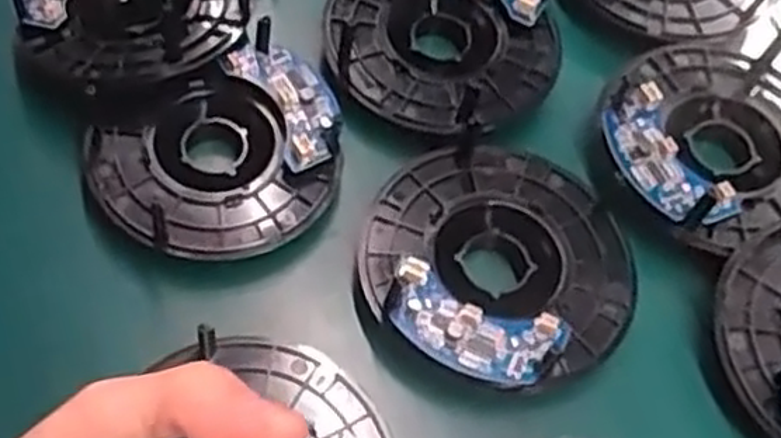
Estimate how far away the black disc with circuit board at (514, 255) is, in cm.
35.5
